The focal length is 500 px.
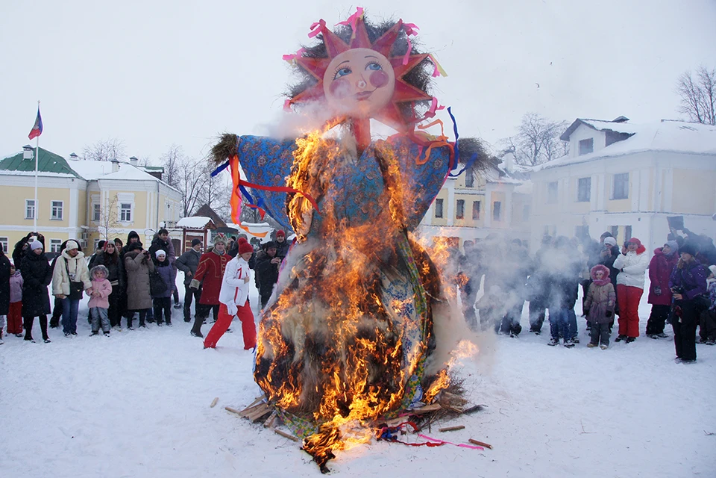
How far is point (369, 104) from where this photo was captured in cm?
411

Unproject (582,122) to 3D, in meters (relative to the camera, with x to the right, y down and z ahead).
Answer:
(3.24, -1.67, 7.14)

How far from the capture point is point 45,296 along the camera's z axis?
292 inches

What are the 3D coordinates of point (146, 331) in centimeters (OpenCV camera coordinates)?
(-354, 156, 831)

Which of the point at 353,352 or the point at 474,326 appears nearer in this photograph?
the point at 353,352

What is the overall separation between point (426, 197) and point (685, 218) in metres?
8.64

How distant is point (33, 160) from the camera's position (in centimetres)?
2800

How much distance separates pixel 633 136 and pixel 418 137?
154 inches

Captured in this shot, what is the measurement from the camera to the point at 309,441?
12.4 ft

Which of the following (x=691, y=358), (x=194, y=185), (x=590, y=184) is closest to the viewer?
(x=590, y=184)

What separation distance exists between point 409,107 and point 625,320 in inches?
225

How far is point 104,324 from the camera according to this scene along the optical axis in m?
8.02

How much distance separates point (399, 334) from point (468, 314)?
3638 millimetres

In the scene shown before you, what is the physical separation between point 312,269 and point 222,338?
15.1 feet

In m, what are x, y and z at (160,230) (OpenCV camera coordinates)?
(-3.63, -0.16, 9.12)

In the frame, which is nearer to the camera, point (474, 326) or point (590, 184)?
point (590, 184)

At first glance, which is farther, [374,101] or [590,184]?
[590,184]

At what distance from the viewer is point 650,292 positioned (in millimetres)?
7898

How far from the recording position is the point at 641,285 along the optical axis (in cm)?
777

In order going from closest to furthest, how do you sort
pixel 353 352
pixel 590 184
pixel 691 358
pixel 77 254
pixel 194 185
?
pixel 353 352 < pixel 590 184 < pixel 691 358 < pixel 77 254 < pixel 194 185

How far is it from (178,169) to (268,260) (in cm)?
3583

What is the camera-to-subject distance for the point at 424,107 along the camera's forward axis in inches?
176

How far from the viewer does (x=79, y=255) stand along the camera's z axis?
8.02 m
